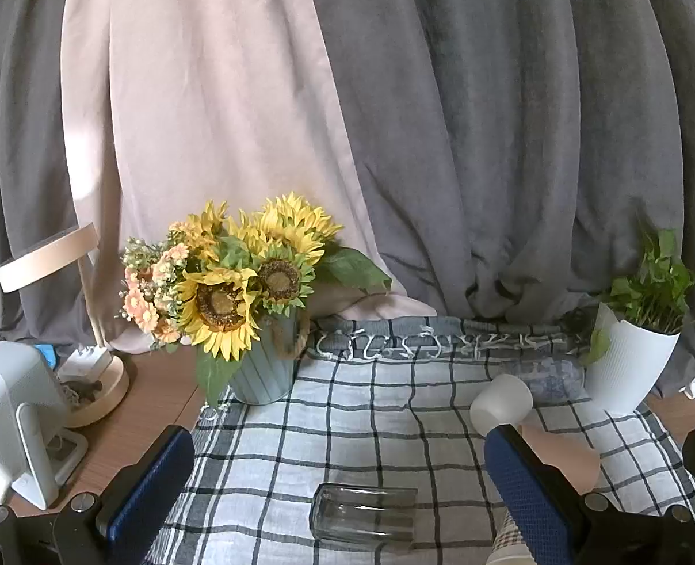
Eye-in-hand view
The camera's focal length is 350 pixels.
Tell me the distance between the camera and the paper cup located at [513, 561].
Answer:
It's 19.3 cm away.
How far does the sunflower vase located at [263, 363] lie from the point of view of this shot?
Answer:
Somewhere near 43.2 cm.
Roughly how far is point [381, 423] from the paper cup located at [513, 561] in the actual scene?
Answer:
Best guess: 25.8 cm.
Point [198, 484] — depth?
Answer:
33.9 cm or so.
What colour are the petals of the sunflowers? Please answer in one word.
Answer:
Yellow
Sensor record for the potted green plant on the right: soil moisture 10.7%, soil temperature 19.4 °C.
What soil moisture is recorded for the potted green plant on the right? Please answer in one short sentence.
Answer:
The recorded soil moisture is 10.7%.
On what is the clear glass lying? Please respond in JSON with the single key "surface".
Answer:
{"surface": "checked cloth"}
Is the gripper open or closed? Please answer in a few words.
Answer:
The gripper is open.
